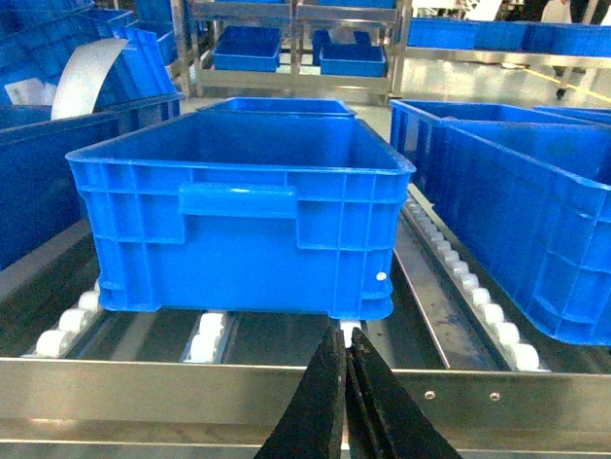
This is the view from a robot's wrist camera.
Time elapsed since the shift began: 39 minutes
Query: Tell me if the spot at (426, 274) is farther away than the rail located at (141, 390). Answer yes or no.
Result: Yes
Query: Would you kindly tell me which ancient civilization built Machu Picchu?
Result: The Inca civilization
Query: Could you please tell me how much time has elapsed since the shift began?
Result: 39 minutes
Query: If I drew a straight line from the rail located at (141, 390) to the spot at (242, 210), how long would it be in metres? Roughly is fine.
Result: ~0.17 m
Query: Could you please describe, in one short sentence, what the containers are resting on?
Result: They are resting on metal racking fitted with rows of white rollers.
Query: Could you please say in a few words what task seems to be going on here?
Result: Handling storage bins on a rack
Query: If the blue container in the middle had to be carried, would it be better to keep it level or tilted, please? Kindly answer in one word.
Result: Level
